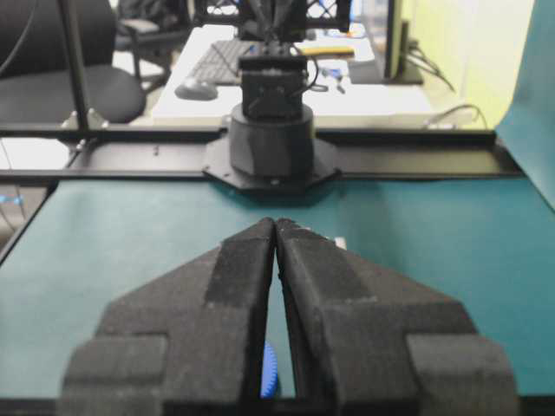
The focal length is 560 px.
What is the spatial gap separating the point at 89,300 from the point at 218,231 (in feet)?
0.516

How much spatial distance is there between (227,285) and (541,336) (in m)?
0.448

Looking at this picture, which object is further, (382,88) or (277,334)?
(382,88)

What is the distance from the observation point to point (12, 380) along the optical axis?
0.425 metres

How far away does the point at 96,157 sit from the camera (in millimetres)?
768

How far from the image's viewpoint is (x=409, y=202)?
67.6 cm

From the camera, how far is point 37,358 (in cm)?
44.4

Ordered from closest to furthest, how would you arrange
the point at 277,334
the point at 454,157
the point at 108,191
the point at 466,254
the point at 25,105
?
the point at 277,334 → the point at 466,254 → the point at 108,191 → the point at 454,157 → the point at 25,105

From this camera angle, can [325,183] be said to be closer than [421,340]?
No

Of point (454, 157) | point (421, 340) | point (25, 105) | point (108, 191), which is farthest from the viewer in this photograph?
point (25, 105)

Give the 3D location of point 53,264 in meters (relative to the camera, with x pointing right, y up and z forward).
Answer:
(-0.215, -0.047, 0.550)

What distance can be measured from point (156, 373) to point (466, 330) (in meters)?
0.046

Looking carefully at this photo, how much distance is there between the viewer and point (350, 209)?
25.90 inches

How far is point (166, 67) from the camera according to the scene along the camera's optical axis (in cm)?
297.6

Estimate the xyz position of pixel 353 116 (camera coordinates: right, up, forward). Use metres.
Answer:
(0.136, 0.172, 0.969)

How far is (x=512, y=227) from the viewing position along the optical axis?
63.2 centimetres

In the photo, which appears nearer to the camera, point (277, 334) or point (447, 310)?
point (447, 310)

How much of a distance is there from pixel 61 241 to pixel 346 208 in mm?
317

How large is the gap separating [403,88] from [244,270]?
106.6 cm

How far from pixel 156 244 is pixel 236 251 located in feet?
1.555

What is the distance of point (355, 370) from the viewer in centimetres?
7.8

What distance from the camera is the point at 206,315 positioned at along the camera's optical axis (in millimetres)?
90

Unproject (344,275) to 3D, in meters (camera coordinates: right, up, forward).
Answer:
(0.013, -0.011, 0.107)
